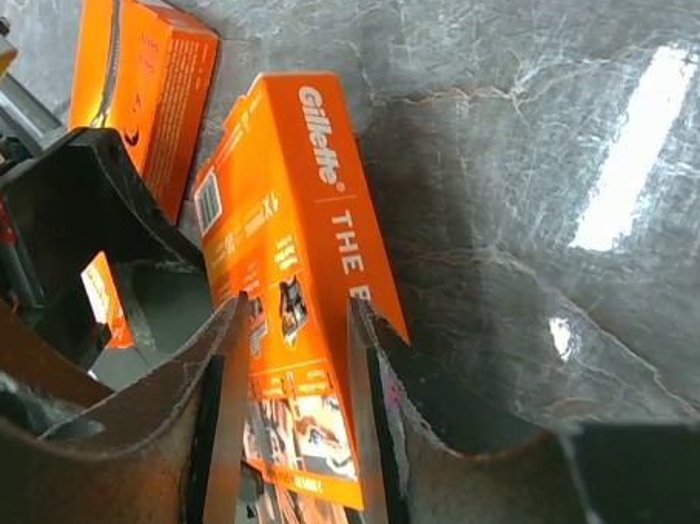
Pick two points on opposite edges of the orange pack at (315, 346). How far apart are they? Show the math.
Real size ≈ 11.6 cm
Edges: (259, 77), (348, 504)
Size in the image = √((348 − 259)² + (504 − 77)²) = 436 px
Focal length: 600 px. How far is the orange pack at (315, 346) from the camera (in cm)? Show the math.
Distance = focal length × real size / size in the image = 600 × 11.6 / 436 = 16.0 cm
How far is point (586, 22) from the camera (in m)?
0.15
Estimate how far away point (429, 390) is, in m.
0.09
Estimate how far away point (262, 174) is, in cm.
17.5
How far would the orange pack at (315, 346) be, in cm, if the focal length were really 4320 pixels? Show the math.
Distance = focal length × real size / size in the image = 4320 × 11.6 / 436 = 114.9 cm
